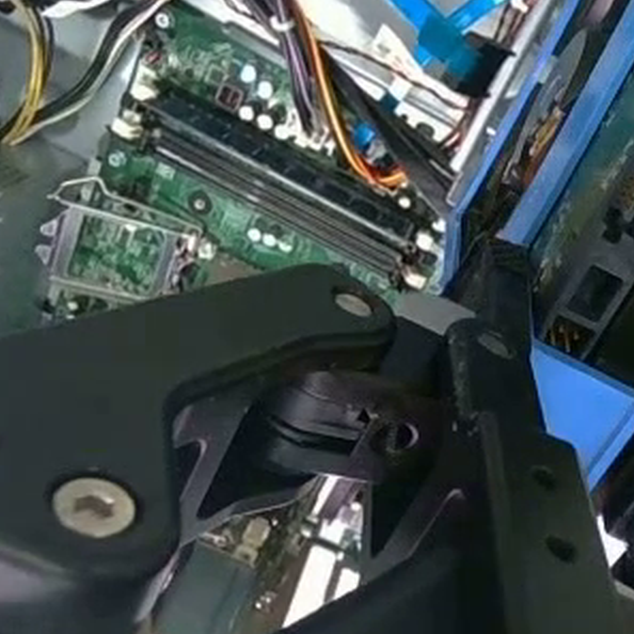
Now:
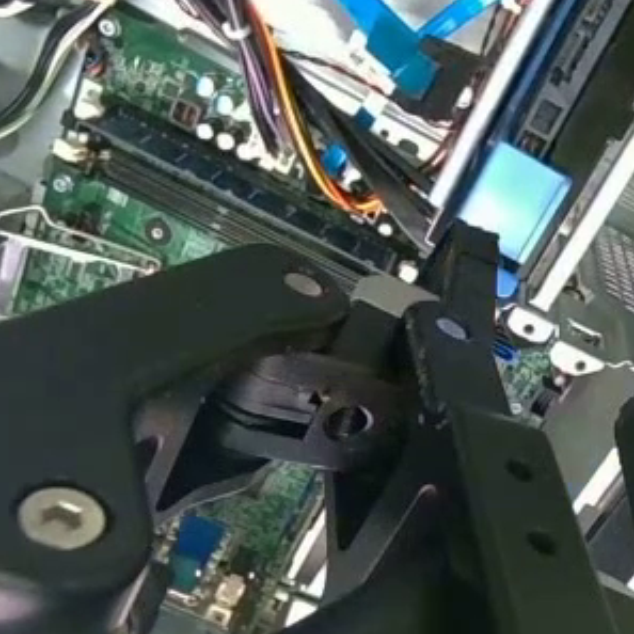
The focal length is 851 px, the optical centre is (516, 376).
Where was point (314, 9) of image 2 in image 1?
[342, 6]
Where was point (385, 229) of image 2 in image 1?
[404, 202]
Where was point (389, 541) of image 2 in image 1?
on the gripper
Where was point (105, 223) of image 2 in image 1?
[153, 194]
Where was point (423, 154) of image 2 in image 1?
[438, 136]
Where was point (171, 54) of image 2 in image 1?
[217, 44]
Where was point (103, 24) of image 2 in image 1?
[159, 17]
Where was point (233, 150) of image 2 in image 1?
[271, 130]
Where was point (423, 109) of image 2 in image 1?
[453, 83]
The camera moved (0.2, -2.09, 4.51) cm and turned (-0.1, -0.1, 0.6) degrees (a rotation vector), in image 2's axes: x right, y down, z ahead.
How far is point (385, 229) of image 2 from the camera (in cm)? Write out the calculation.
Same point in image 1: (404, 202)
Lens distortion: small
Corrected for the turn = (404, 202) rotated by (0.1, 0.1, -0.6) degrees = (404, 202)
Shift in y = 202 - 229 = -27 px
Pixels from centre = 202 - 376 = -174 px
Depth = (focal length * move down - pixels from centre * move ahead) / shift = (851 * (-2.09) - (-174) * 4.51) / (-27) = (-1778.59 - (-784.74)) / (-27) = -993.85 / (-27) = 36.8 cm
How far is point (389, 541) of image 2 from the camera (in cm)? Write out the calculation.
Same point in image 1: it moves with the camera, so can't triangulate
Depth by eye: about 9.8 cm
